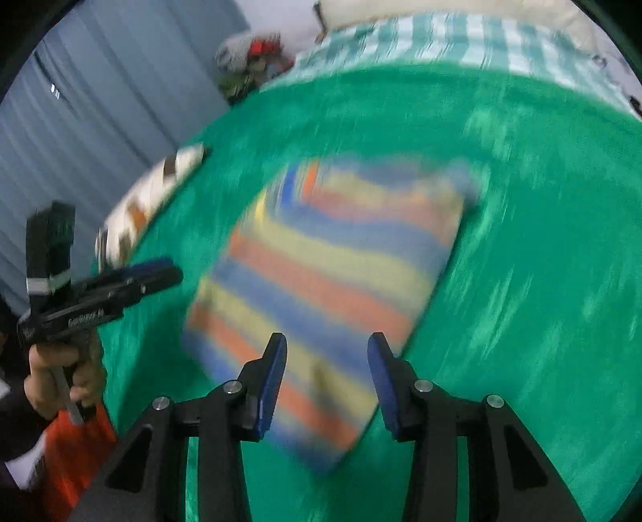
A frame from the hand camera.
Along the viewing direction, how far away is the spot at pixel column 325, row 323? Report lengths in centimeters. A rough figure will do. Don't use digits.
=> Sixteen centimetres.
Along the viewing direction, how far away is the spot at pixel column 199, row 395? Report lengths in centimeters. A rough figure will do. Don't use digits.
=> Seventeen centimetres.
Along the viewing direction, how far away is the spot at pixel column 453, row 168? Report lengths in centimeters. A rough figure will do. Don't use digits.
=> Nineteen centimetres.
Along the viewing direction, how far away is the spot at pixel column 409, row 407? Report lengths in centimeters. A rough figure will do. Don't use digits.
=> Seven centimetres.
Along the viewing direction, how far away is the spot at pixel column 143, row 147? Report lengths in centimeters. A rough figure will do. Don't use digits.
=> One hundred twenty-five centimetres.
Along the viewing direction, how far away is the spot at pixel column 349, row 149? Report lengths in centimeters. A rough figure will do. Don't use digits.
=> Twenty-seven centimetres.
